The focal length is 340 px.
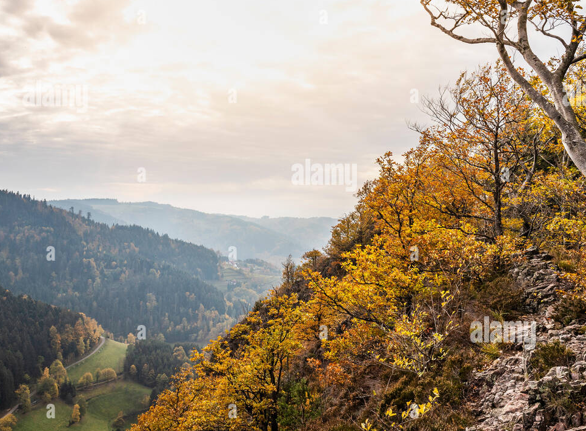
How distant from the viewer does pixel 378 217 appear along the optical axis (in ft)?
61.1

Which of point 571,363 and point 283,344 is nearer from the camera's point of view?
point 571,363

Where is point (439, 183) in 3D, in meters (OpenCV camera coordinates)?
(7.18, -1.57, 15.76)

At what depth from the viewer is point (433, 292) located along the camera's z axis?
12713 mm

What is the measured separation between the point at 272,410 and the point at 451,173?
15.8 metres

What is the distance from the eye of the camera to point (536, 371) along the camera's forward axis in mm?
7261

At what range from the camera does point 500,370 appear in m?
8.26

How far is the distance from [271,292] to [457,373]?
20.1m

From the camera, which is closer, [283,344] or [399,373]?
[399,373]

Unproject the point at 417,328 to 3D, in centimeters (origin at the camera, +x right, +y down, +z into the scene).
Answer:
(382, 338, 1002)

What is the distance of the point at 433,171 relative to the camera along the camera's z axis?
16.0 m

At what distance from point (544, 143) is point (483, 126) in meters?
7.50

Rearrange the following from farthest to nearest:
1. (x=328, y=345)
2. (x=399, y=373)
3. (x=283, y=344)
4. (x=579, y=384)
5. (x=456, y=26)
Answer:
1. (x=283, y=344)
2. (x=328, y=345)
3. (x=399, y=373)
4. (x=456, y=26)
5. (x=579, y=384)

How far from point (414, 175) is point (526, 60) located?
753 cm

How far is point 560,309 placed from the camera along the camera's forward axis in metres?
8.90

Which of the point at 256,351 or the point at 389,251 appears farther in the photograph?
the point at 256,351

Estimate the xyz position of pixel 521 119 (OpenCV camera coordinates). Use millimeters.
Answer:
(9938, -4173, 13631)

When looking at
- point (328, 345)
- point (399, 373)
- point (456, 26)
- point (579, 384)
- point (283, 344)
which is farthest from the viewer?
point (283, 344)

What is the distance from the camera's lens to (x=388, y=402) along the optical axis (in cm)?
1123

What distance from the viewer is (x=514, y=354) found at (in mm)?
8447

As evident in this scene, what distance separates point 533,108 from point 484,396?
12.9 metres

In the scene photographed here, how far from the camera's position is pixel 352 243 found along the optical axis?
37787 mm

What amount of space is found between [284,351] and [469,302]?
38.1 ft
